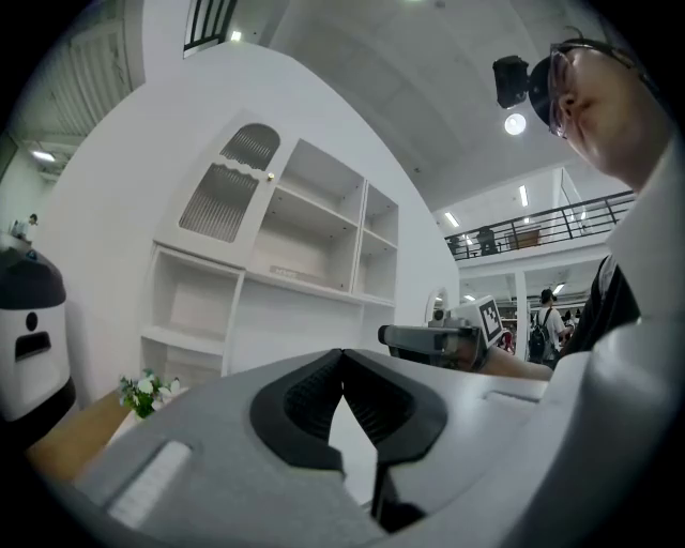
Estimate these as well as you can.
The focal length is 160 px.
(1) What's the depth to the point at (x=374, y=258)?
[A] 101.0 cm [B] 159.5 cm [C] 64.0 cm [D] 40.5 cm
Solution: [A] 101.0 cm
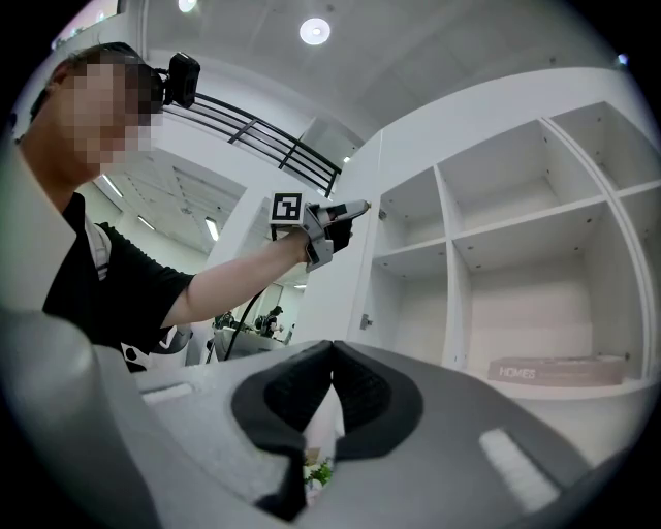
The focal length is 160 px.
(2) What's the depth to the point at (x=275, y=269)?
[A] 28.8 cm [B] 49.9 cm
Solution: [A] 28.8 cm
